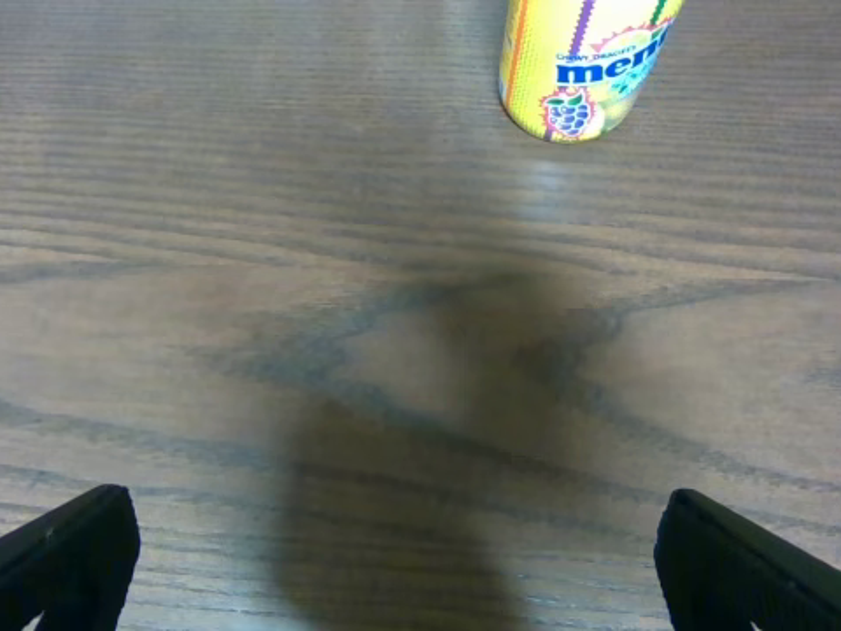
Tell me the sideways offset of the yellow can relative to the end effector.
Answer: 0.065 m right
What forward advance puts the fingertips level with the yellow can?
Answer: about 0.142 m
Figure out if the end effector must move up or down in its own image frame to point at the yellow can.
Answer: up
